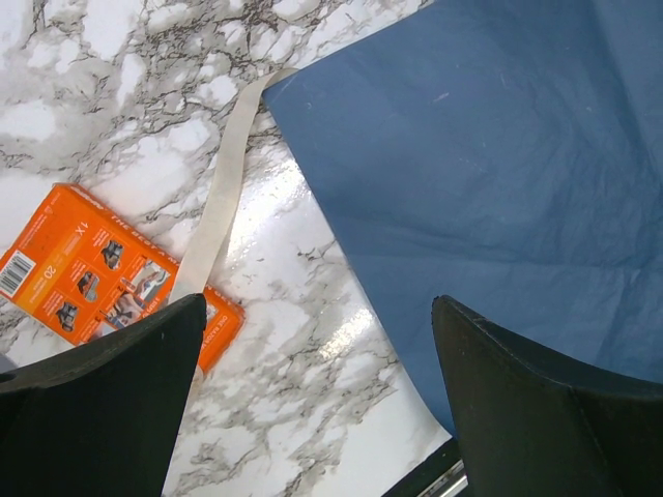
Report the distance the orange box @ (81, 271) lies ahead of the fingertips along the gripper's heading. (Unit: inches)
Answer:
4.3 inches
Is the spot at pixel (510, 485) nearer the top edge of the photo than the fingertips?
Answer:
No
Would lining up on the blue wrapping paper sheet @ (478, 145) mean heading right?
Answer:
Yes
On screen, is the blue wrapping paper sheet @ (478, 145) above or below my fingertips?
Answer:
Above
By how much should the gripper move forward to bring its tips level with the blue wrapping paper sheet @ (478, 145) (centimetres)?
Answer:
20.2 centimetres
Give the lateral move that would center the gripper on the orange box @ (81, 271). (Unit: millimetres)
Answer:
191 millimetres to the left
